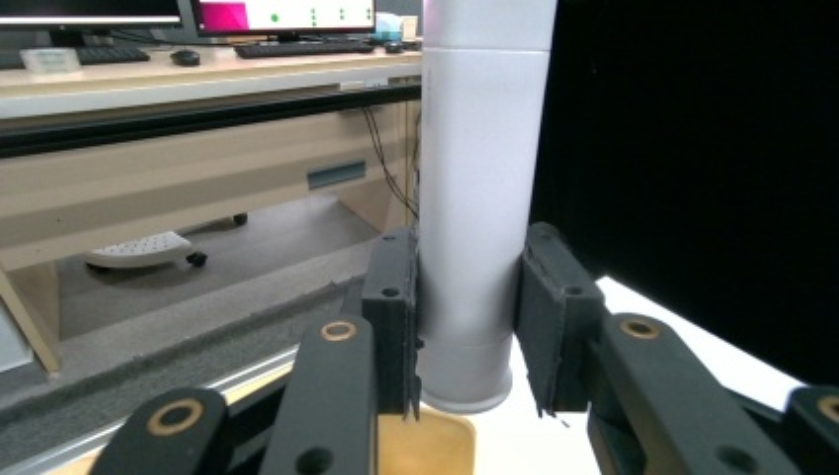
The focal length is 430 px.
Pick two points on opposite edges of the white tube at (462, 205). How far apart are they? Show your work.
Actual size ≈ 2.2 cm
Opposite edges: (419, 204), (528, 207)
Size in pixels = √((528 - 419)² + (207 - 204)²) = 109 px
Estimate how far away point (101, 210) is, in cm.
109.5
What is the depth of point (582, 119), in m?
1.328
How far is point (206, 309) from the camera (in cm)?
141.3
